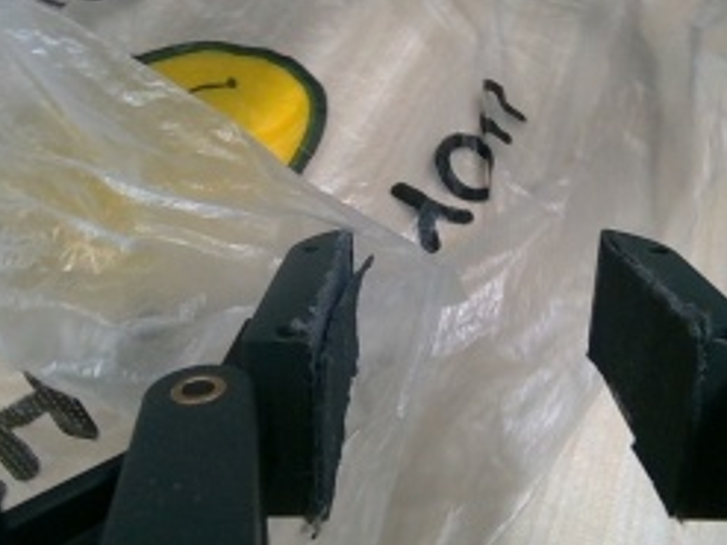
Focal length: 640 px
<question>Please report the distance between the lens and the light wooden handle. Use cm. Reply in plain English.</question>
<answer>I don't see the light wooden handle anywhere in the frame.</answer>
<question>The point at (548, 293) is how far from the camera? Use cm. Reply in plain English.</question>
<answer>Around 18.6 cm.</answer>
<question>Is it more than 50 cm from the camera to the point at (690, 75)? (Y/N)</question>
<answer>N</answer>
